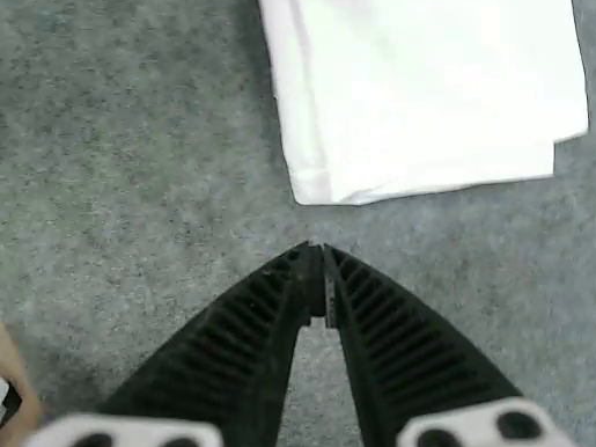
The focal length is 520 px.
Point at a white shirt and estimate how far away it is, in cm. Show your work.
Location: (417, 53)
Opposite edges: (271, 63), (573, 18)
Apparent size = √((573 − 271)² + (63 − 18)²) = 305 px
True size ≈ 15.7 cm
Distance = focal length × true size ÷ apparent size = 520 × 15.7 ÷ 305 = 26.8 cm
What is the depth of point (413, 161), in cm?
26.9
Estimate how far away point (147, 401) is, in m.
0.082
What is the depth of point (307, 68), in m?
0.242
